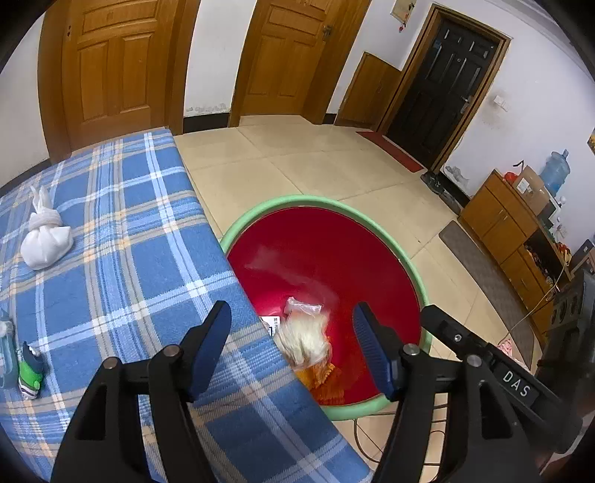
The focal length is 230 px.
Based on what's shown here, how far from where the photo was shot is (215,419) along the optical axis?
10.5cm

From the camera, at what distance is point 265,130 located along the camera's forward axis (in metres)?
1.59

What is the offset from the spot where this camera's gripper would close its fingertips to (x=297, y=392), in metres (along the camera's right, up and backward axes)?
(0.002, -0.064, -0.001)

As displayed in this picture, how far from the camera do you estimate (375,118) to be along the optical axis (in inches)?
91.90

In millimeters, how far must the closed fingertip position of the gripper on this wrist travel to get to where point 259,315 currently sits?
292

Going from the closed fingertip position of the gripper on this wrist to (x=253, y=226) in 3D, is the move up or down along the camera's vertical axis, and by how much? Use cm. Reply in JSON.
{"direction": "up", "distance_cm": 5.6}

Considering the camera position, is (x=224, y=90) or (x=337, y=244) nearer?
(x=337, y=244)

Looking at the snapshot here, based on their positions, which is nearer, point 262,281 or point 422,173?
point 262,281

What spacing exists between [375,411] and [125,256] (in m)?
0.24

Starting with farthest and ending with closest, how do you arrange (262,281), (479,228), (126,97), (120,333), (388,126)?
(388,126) → (479,228) → (126,97) → (262,281) → (120,333)

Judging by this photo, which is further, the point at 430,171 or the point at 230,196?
the point at 430,171

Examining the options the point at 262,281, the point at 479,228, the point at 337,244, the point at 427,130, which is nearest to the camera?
the point at 337,244

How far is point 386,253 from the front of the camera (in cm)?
28.4

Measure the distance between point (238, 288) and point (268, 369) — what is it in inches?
2.55

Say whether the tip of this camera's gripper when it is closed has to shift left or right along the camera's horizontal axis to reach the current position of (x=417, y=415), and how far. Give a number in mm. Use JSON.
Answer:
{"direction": "right", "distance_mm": 34}

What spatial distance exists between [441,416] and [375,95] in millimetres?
2748

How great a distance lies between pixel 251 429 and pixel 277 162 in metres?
1.37

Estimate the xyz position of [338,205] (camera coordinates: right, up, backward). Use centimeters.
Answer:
(5.4, 5.0, -27.8)

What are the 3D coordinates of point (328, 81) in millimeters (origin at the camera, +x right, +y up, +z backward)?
(303, 1479, -1659)

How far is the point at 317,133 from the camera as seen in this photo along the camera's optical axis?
5.954ft

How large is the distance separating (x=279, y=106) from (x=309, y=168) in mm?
920

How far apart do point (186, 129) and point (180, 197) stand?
1.46m

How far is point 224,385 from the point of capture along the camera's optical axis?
12.1cm

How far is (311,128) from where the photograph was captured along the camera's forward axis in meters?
1.86

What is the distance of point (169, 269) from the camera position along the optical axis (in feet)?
0.52

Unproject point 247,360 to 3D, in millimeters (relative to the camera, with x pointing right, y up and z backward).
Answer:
(-32, -76, -137)

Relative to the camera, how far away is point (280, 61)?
1417 mm
